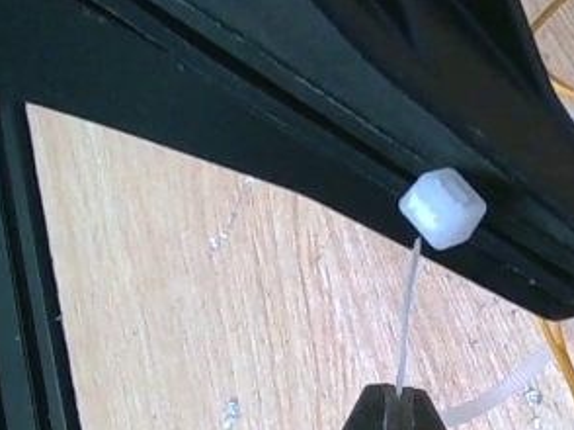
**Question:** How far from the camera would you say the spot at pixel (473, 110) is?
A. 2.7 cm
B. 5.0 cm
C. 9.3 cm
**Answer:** C.

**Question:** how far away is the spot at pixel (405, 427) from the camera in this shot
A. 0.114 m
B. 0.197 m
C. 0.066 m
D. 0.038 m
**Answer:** A.

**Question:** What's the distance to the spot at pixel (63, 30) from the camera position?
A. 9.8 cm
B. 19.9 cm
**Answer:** A.

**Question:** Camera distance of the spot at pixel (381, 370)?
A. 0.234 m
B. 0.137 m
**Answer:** A.

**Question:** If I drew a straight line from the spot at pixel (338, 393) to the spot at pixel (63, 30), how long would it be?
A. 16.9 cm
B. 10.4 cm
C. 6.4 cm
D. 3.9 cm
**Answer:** A.

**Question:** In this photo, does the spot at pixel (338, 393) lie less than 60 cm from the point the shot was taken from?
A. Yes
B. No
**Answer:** A.

